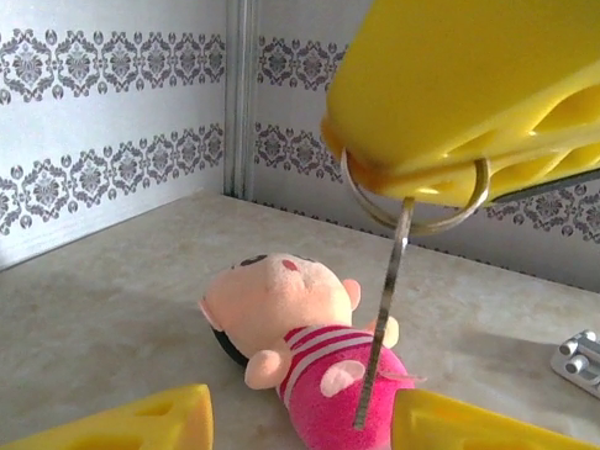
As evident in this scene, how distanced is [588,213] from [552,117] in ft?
2.065

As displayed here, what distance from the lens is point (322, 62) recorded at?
72.2 centimetres

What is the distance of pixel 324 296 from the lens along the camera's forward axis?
0.358 metres

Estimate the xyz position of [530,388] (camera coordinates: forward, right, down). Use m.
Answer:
(0.400, 0.193, 0.137)

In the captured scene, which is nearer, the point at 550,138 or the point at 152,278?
the point at 550,138

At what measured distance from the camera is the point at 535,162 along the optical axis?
0.258ft

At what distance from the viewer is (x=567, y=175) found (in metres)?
0.088

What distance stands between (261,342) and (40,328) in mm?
215

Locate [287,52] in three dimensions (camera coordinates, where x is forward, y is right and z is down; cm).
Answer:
(74.6, -2.0, -26.5)

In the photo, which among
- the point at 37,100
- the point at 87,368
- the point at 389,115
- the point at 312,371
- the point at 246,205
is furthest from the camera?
the point at 246,205

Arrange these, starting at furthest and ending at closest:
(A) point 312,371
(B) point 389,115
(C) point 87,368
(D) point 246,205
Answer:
1. (D) point 246,205
2. (C) point 87,368
3. (A) point 312,371
4. (B) point 389,115

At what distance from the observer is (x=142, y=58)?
61.8cm

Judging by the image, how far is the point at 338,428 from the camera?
0.290m

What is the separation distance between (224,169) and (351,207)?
229 mm

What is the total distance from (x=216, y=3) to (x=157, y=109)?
191mm

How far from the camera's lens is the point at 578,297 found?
0.555m

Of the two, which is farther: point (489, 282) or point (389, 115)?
point (489, 282)

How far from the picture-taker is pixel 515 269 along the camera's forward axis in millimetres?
669

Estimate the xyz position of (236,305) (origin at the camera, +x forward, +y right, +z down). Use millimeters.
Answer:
(353, -46, 58)

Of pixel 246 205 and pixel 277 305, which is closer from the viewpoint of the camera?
pixel 277 305

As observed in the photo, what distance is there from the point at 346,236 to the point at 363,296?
159 mm

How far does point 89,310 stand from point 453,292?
382 millimetres

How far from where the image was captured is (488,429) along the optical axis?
7.2 centimetres
